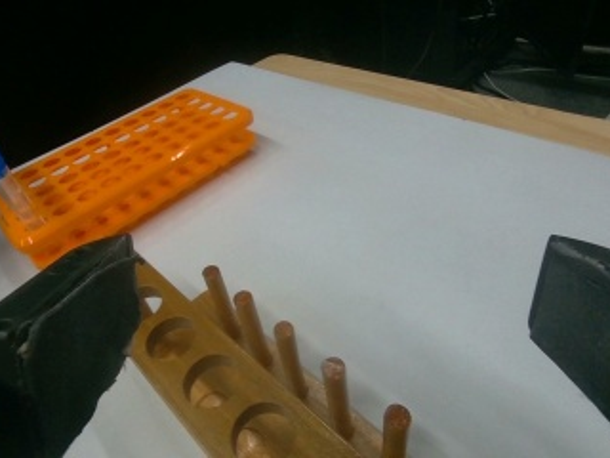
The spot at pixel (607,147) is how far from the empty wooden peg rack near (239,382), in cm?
about 41.9 centimeters
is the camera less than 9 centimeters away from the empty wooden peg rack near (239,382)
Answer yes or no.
no
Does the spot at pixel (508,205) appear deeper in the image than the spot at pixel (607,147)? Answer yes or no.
no
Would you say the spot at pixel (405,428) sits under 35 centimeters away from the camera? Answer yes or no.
yes
